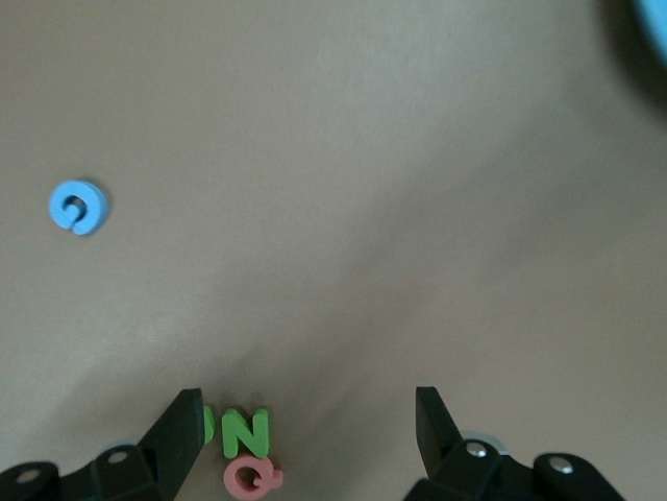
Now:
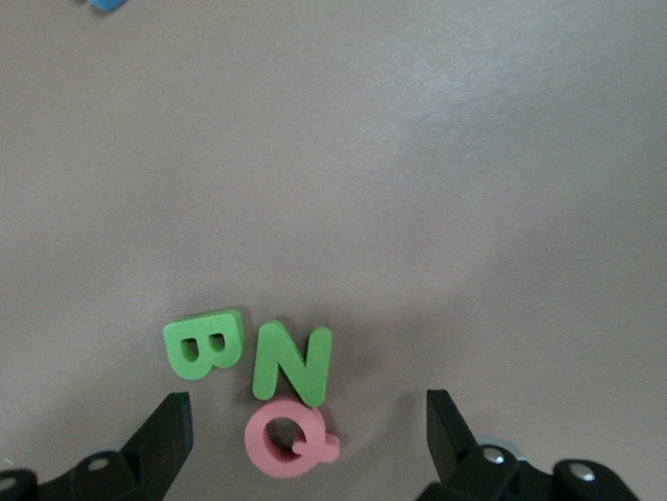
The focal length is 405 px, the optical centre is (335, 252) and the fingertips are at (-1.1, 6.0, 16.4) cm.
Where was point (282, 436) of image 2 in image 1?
[246, 478]
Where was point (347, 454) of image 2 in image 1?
[289, 482]
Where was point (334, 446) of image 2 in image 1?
[279, 478]
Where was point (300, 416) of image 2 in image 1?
[256, 464]
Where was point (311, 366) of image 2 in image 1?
[256, 435]
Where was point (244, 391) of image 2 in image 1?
[219, 454]
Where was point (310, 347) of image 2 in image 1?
[254, 424]
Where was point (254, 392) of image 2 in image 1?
[225, 454]
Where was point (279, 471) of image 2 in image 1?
[247, 496]
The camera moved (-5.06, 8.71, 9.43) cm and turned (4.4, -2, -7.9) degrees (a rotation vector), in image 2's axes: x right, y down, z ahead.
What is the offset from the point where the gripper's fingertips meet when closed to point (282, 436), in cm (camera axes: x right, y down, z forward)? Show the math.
Match in image 1: (246, 478)
Lens distortion: small
Without the rotation = (246, 478) rotated by (-4.4, 2, 7.9) degrees = (223, 504)
Shift in y = 504 - 436 = 68 px
Pixels from centre = 504 - 252 = 252 px
Depth = (focal length * move down - pixels from centre * move ahead) / shift = (405 * 8.71 - 252 * 9.43) / 68 = (3527.55 - 2376.36) / 68 = 1151.19 / 68 = 16.9 cm
Right of the camera = (x - centre x) * depth / focal length = (282 - 335) * 16.9 / 405 = -2.2 cm
Down from the camera = (y - centre y) * depth / focal length = (436 - 252) * 16.9 / 405 = 7.7 cm
From the fingertips = (right, down, depth) - fingertips = (-2.2, 7.7, 16.9) - (-1.1, 6.0, 16.4) = (-1.1, 1.7, 0.5) cm
Between the fingers? no
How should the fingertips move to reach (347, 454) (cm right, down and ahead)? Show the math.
Match in image 1: (289, 482)
Lens distortion: small
Without the rotation = (289, 482) rotated by (-4.4, 2, 7.9) degrees = (267, 516)
Shift in x = 267 - 347 = -80 px
Pixels from centre = 267 - 335 = -68 px
Depth = (focal length * move right - pixels from centre * move ahead) / shift = (405 * (-5.06) - (-68) * 9.43) / (-80) = (-2049.3 - (-641.24)) / (-80) = -1408.06 / (-80) = 17.6 cm
Right of the camera = (x - centre x) * depth / focal length = (347 - 335) * 17.6 / 405 = 0.5 cm
Down from the camera = (y - centre y) * depth / focal length = (454 - 252) * 17.6 / 405 = 8.8 cm
From the fingertips = (right, down, depth) - fingertips = (0.5, 8.8, 17.6) - (-1.1, 6.0, 16.4) = (1.6, 2.8, 1.2) cm
Between the fingers? no
